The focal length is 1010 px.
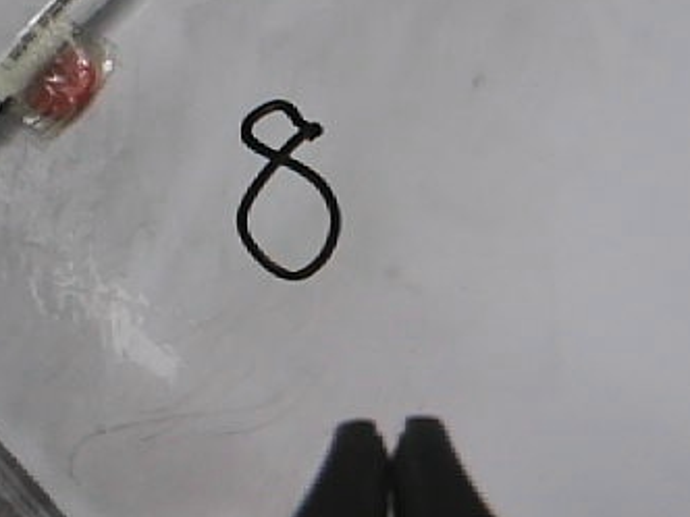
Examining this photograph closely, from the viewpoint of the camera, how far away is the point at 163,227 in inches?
14.88

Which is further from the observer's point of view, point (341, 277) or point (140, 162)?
point (140, 162)

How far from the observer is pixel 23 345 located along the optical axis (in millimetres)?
375

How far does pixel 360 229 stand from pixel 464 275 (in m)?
0.042

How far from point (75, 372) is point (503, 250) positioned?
15.6 centimetres

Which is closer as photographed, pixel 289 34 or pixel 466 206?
pixel 466 206

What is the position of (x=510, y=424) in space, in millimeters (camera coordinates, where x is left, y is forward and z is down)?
(-52, 319, 52)

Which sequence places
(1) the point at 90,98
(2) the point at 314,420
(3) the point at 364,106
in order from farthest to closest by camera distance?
(1) the point at 90,98
(3) the point at 364,106
(2) the point at 314,420

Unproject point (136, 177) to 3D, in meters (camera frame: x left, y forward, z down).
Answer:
(0.079, 0.389, -0.031)

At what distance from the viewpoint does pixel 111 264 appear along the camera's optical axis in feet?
1.240

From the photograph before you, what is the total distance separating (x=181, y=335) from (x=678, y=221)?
0.568 ft

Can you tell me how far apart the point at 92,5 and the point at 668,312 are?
0.260 meters

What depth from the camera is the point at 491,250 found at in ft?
1.117

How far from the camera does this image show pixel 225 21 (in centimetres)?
40.5

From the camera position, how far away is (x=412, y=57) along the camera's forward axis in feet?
1.230

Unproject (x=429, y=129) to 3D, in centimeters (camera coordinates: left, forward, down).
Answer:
(-3.0, 36.2, -4.6)

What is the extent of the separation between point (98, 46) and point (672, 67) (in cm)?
22.5

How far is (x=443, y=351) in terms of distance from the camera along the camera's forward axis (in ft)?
1.092

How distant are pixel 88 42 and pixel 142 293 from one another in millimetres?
116

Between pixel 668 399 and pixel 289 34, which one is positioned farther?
pixel 289 34

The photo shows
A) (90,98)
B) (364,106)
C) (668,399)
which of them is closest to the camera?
(668,399)

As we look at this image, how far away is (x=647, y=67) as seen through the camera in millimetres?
346

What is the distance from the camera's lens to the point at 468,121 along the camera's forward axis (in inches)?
14.14
